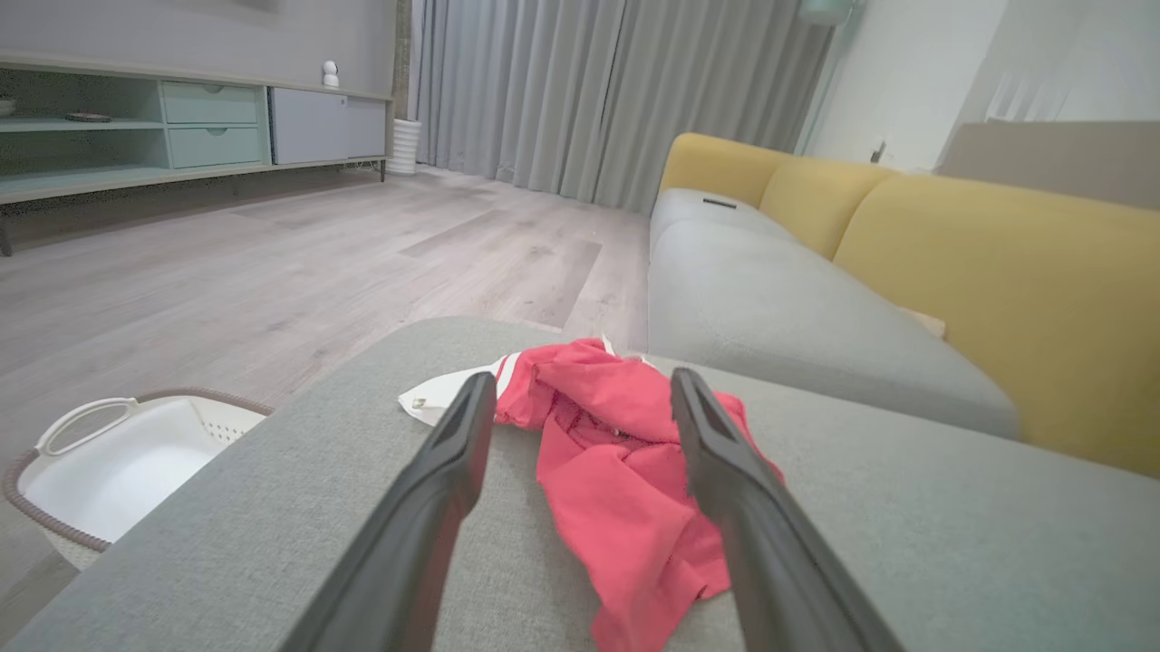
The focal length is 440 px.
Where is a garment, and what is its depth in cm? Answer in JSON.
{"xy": [585, 395], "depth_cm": 26.3}
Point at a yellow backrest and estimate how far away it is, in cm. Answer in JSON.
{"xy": [1025, 263], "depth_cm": 80.9}
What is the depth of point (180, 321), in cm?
102.5
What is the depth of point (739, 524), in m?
0.07
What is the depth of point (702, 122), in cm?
341.8
